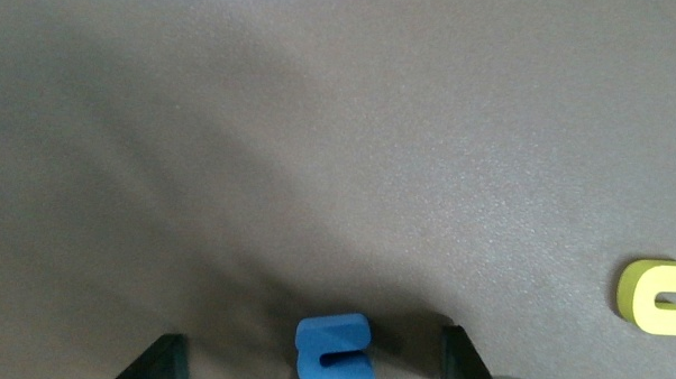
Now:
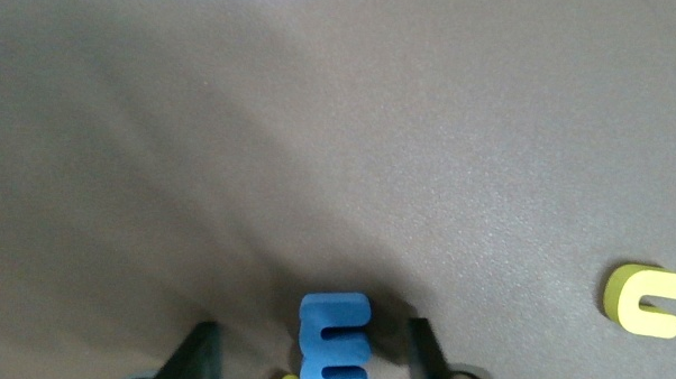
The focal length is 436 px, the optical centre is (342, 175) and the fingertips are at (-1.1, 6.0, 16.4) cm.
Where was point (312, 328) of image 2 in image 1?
[310, 355]
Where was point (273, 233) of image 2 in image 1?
[261, 257]
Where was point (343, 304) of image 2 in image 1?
[341, 327]
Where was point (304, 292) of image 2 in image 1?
[300, 317]
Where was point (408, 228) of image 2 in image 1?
[403, 241]
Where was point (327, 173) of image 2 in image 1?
[312, 190]
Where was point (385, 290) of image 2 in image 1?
[385, 309]
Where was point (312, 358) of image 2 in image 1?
out of view
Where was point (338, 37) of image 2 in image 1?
[312, 47]
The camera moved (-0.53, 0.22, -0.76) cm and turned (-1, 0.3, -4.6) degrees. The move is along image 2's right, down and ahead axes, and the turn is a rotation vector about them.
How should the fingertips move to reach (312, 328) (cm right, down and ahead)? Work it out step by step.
Match in image 1: (310, 355)
Lens distortion: small
With the camera's turn undone = (310, 355) rotated by (1, -0.3, 4.6) degrees = (294, 343)
Parallax in x = 294 - 312 = -18 px
Pixels from centre = 294 - 342 = -48 px
Depth = (focal length · move right - pixels from centre · move ahead) / parallax = (436 · (-0.53) - (-48) · (-0.76)) / (-18) = (-231.08 - 36.48) / (-18) = -267.56 / (-18) = 14.9 cm
Right of the camera = (x - centre x) · depth / focal length = (312 - 342) · 14.9 / 436 = -1.0 cm
Down from the camera = (y - centre y) · depth / focal length = (328 - 175) · 14.9 / 436 = 5.2 cm
From the fingertips = (right, down, depth) - fingertips = (-1.0, 5.2, 14.9) - (-1.1, 6.0, 16.4) = (0.1, -0.8, -1.5) cm
Between the fingers? yes
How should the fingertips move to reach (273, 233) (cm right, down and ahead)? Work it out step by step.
Match in image 1: (261, 257)
Lens distortion: small
With the camera's turn undone = (261, 257) rotated by (1, -0.3, 4.6) degrees = (253, 242)
Parallax in x = 253 - 273 = -20 px
Pixels from centre = 253 - 342 = -89 px
Depth = (focal length · move right - pixels from centre · move ahead) / parallax = (436 · (-0.53) - (-89) · (-0.76)) / (-20) = (-231.08 - 67.64) / (-20) = -298.72 / (-20) = 14.9 cm
Right of the camera = (x - centre x) · depth / focal length = (273 - 342) · 14.9 / 436 = -2.4 cm
Down from the camera = (y - centre y) · depth / focal length = (233 - 175) · 14.9 / 436 = 2.0 cm
From the fingertips = (right, down, depth) - fingertips = (-2.4, 2.0, 14.9) - (-1.1, 6.0, 16.4) = (-1.3, -4.0, -1.5) cm
Between the fingers? no
